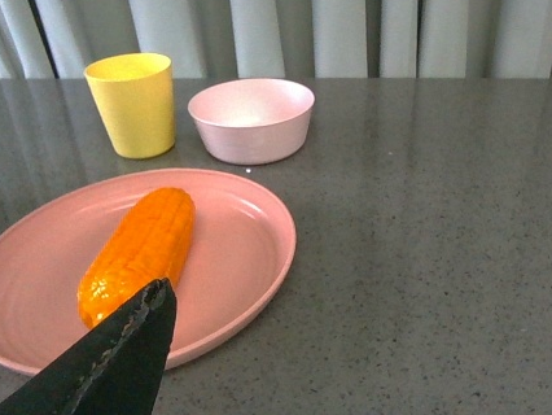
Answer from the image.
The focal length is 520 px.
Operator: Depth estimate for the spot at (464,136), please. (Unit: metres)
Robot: Approximately 0.517 m.
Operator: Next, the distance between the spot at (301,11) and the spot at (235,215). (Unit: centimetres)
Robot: Approximately 38.0 cm.
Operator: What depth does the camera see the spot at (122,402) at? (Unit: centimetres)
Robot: Approximately 8.3 cm.
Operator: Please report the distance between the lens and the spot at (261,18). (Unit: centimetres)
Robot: Approximately 65.5 cm.
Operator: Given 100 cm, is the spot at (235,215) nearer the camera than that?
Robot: Yes.
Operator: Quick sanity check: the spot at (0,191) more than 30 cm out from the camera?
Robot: Yes.
